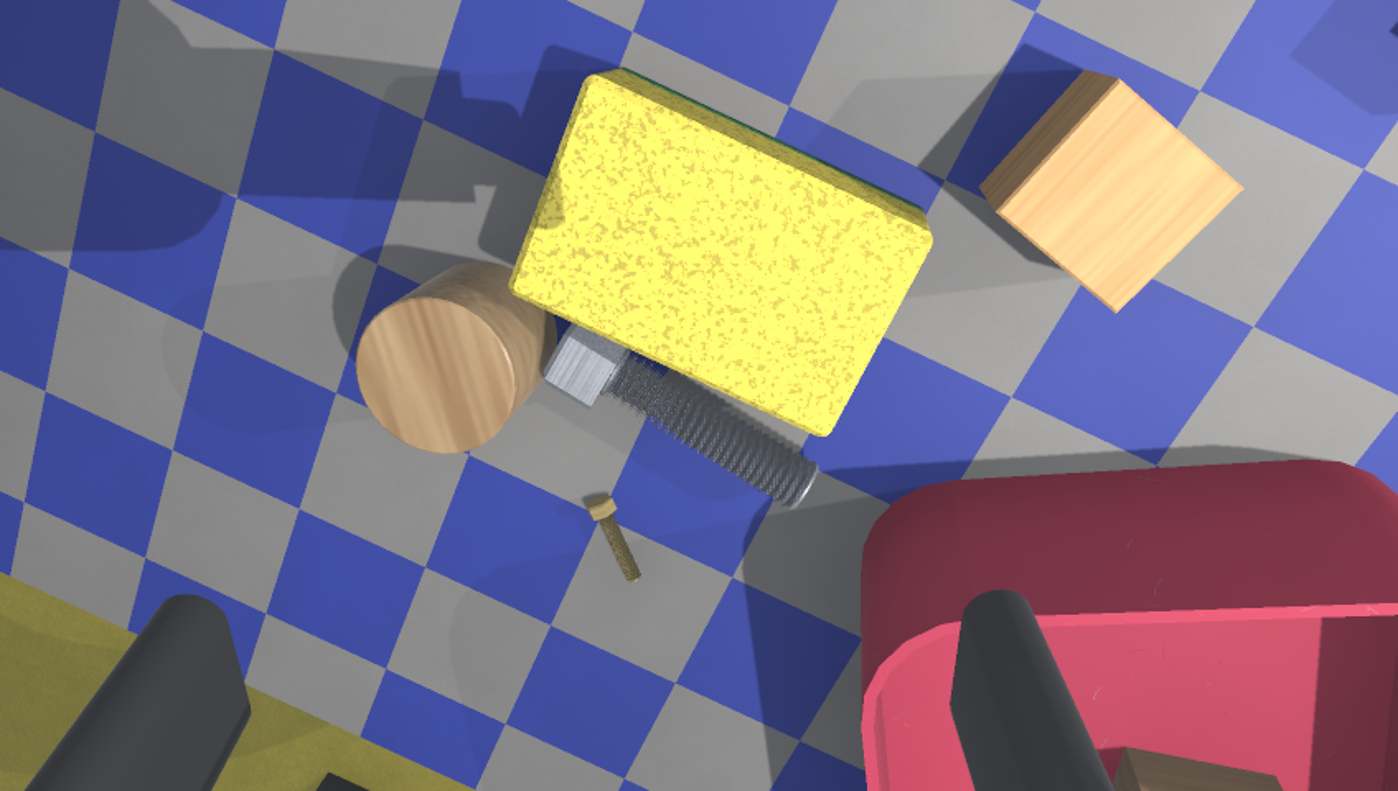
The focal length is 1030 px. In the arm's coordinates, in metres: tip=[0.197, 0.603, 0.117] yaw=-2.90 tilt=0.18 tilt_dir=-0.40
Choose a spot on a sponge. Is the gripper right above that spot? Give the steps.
Sponge: pixel (717, 249)
Going straight down, the gripper lands at: (752, 275)
Offset right in the image ≈ -0.008 m
Offset up in the image ≈ 0.006 m
Image right, in the arm's axes = (cos(yaw), sin(yaw)) = (cos(-2.90), sin(-2.90)) = (-0.971, -0.239)
Image up, in the arm's axes = (-sin(yaw), cos(yaw)) = (0.239, -0.971)
Move = offset right × image right + offset up × image up = -0.008 × (-0.971, -0.239) + 0.006 × (0.239, -0.971) = (0.009, -0.004) m
Goal = tip + move = (0.197, 0.603) + (0.009, -0.004) = (0.206, 0.599) m
Length of the move = √(0.009² + (-0.004)²) = 0.010 m
Lined up (within 0.02 m)? 0.010 < 0.02, so yes
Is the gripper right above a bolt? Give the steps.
Bolt: pixel (689, 417)
Going straight down, the gripper lands at: (752, 275)
Offset right in the image ≈ -0.019 m
Offset up in the image ≈ -0.046 m
Image right, in the arm's axes = (cos(yaw), sin(yaw)) = (cos(-2.90), sin(-2.90)) = (-0.971, -0.239)
Image up, in the arm's axes = (-sin(yaw), cos(yaw)) = (0.239, -0.971)
Move = offset right × image right + offset up × image up = -0.019 × (-0.971, -0.239) + (-0.046) × (0.239, -0.971) = (0.007, 0.049) m
Goal = tip + move = (0.197, 0.603) + (0.007, 0.049) = (0.204, 0.652) m
Length of the move = √(0.007² + 0.049²) = 0.049 m
Lined up (within 0.02 m)? 0.049 ≥ 0.02, so no
